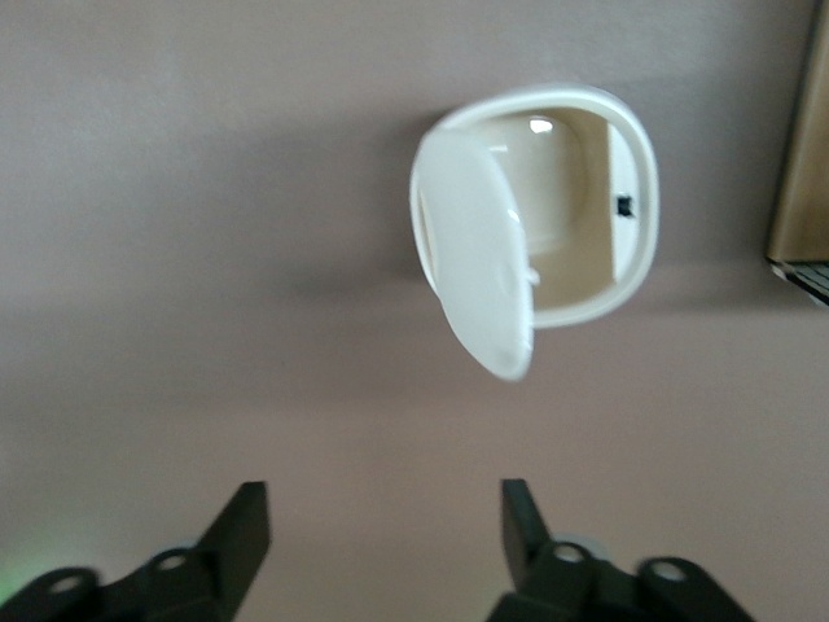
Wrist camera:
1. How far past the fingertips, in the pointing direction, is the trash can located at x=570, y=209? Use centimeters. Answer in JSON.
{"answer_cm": 25.4}
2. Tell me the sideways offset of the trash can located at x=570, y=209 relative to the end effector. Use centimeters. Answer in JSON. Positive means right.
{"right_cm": 12.7}
